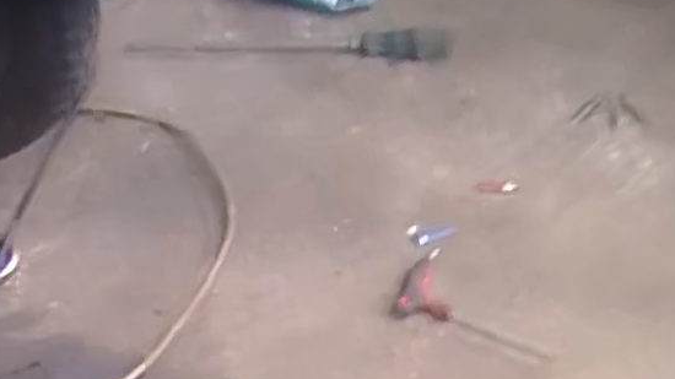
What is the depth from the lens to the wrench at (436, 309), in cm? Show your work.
Opposite edges: (389, 308), (551, 358)
Actual size across the view ≈ 13.9 cm
Apparent size = √((551 - 389)² + (358 - 308)²) = 170 px
Focal length ≈ 840 px
Distance = focal length · actual size / apparent size = 840 · 13.9 / 170 = 68.7 cm
